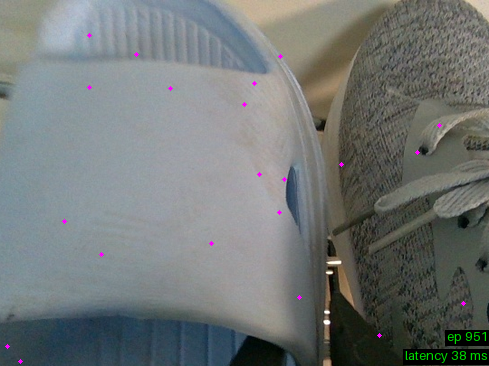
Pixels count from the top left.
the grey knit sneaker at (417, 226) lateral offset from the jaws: right: 1 inch
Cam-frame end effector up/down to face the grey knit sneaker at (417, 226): up
